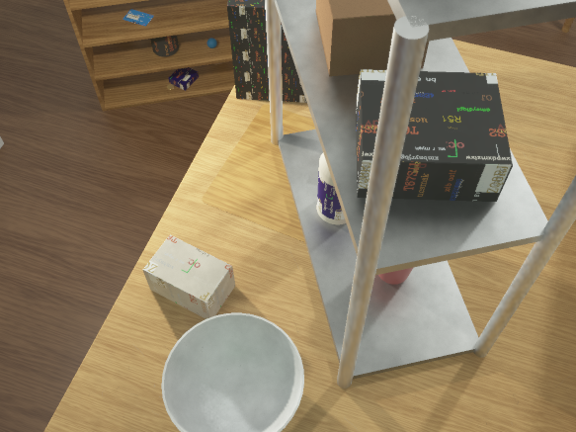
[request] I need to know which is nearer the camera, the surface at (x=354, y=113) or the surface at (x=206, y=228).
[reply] The surface at (x=354, y=113)
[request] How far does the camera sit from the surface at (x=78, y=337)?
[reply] 183.7 cm
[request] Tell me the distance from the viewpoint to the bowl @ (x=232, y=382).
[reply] 95.3 cm
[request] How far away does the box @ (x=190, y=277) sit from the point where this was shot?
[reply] 97.8 cm
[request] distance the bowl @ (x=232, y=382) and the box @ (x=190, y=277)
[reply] 16.5 cm
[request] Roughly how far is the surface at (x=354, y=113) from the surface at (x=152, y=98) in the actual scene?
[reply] 164.4 cm
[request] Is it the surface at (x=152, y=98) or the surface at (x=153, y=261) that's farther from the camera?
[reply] The surface at (x=152, y=98)
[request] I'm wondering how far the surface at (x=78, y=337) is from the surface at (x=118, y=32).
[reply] 95.4 cm
